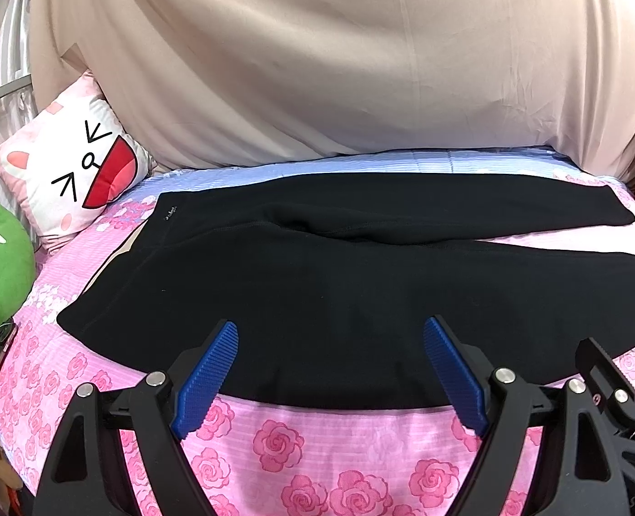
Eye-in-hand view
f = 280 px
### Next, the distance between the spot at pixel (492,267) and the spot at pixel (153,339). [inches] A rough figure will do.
14 inches.

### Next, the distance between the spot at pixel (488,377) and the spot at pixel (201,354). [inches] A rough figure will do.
4 inches.

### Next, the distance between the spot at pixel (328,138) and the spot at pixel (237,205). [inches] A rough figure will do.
9 inches.

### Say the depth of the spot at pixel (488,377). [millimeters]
68 millimeters.

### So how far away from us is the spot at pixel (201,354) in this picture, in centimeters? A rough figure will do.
9 centimeters.

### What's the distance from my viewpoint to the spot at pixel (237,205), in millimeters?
412 millimeters.

